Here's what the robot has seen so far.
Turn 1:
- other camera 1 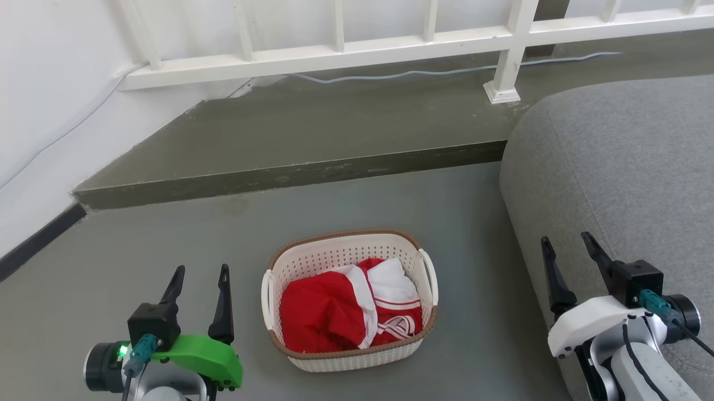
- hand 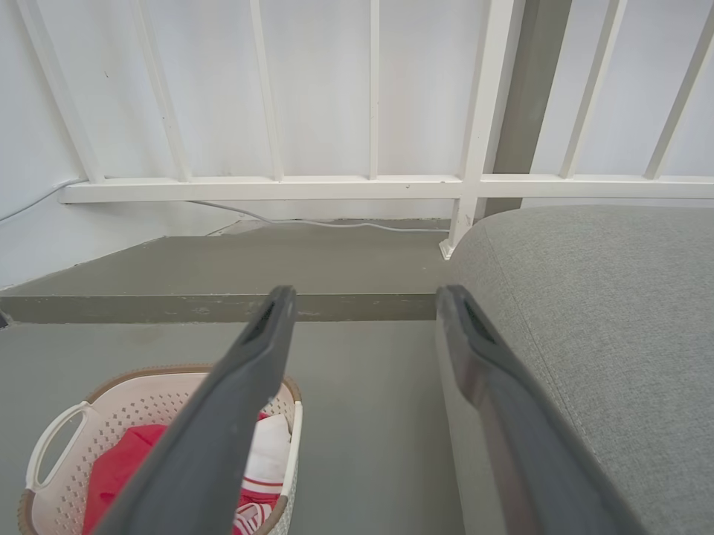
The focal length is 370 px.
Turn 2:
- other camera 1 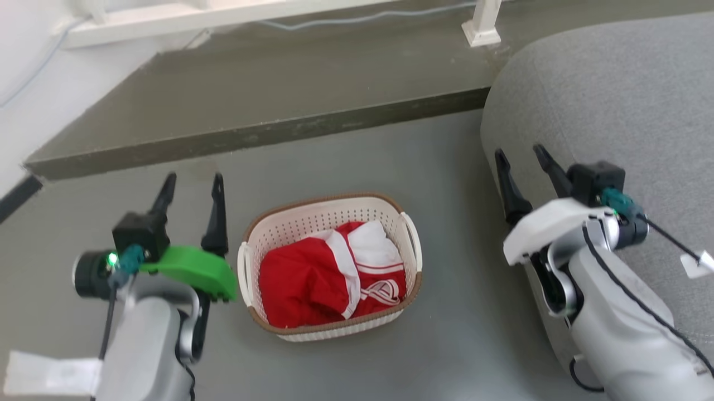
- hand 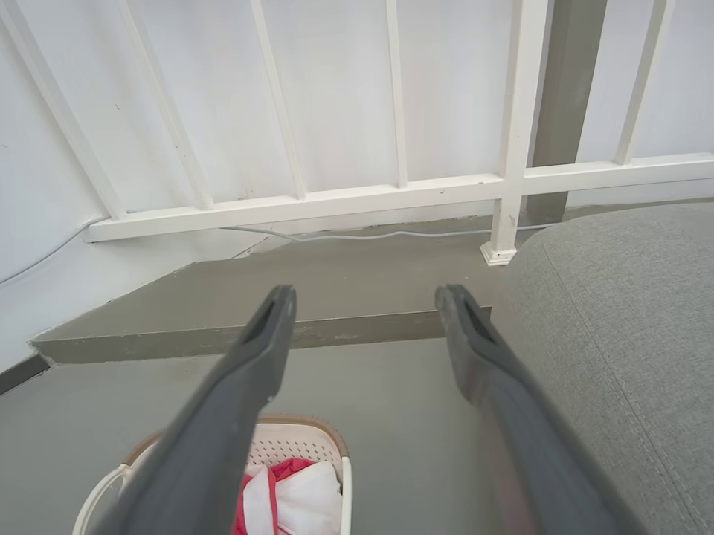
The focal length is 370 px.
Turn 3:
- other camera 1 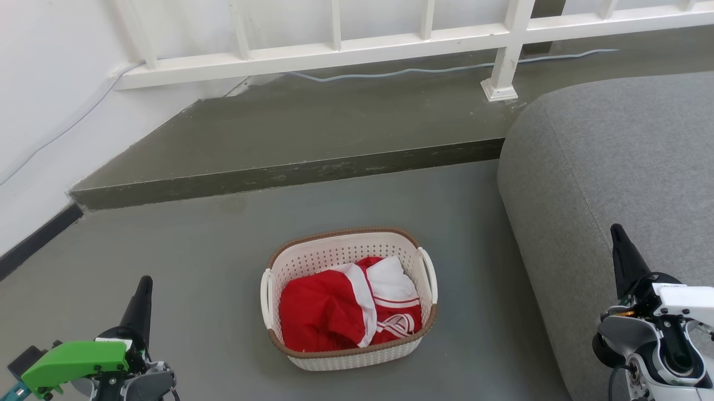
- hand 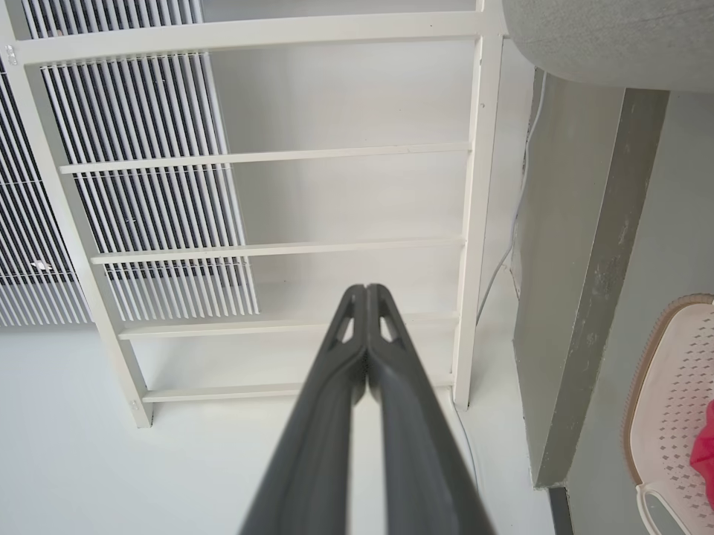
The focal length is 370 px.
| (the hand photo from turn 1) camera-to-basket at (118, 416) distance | 48.4 centimetres |
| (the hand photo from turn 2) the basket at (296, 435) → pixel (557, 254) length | 37.4 centimetres |
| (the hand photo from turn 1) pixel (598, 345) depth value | 26.8 centimetres |
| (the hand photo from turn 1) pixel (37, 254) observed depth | 75.6 centimetres |
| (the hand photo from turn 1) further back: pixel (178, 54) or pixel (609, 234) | pixel (178, 54) |
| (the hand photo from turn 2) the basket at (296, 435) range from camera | 46.4 centimetres |
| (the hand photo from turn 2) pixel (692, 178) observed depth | 63.9 centimetres |
